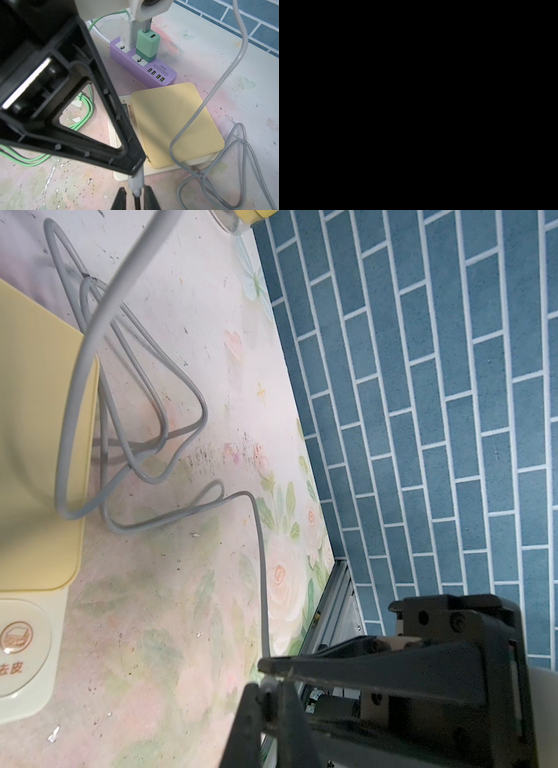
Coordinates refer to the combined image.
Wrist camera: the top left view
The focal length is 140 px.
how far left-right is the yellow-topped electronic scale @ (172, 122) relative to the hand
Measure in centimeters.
right 6.4 cm
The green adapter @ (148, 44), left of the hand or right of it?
right
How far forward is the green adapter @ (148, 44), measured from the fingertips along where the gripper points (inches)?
8.9 in
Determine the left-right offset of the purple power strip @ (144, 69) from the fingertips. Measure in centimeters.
right 2.7 cm
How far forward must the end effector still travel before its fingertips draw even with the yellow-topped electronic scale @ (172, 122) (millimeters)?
128 mm
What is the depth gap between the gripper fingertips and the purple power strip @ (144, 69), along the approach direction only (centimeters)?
23.0 cm
